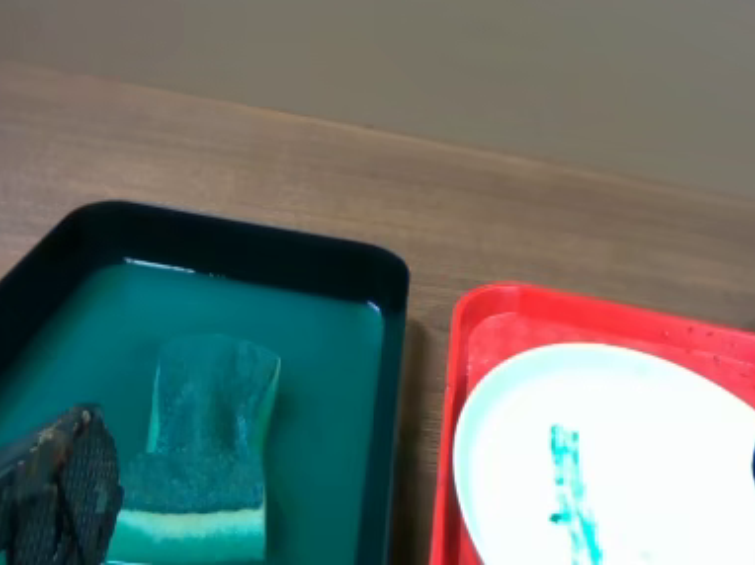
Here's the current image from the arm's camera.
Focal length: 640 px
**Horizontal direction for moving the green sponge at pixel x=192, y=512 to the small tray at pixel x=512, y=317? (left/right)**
right

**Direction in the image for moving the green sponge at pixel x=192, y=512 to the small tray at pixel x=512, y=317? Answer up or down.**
up

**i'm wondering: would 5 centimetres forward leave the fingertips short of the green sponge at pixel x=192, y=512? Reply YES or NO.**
YES

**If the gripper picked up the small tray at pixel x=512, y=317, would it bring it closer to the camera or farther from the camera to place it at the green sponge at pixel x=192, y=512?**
closer

